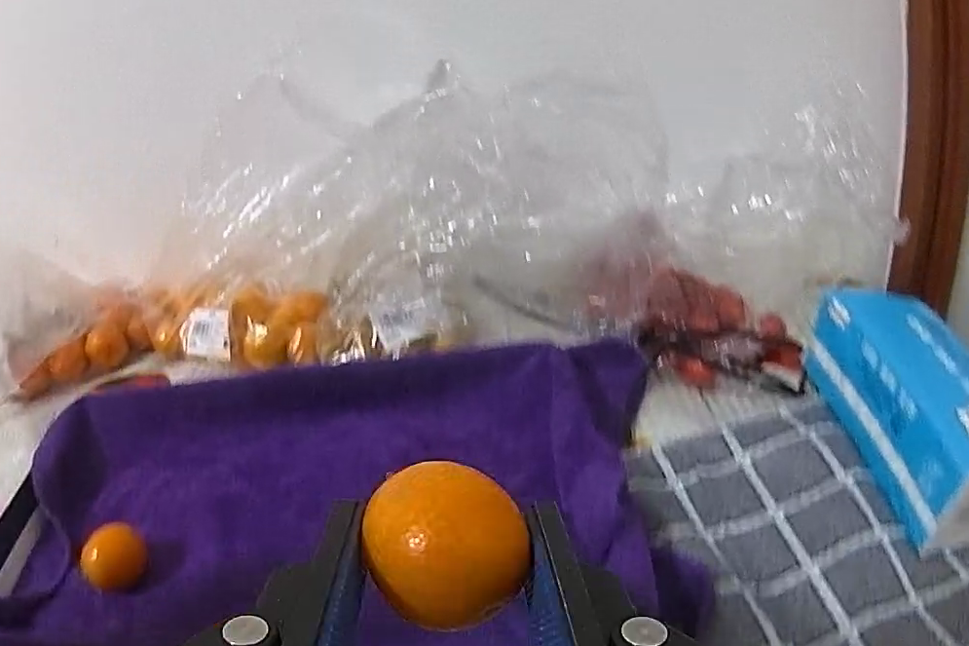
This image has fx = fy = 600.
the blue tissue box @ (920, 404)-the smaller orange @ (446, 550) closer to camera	smaller orange
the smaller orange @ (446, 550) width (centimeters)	2.9
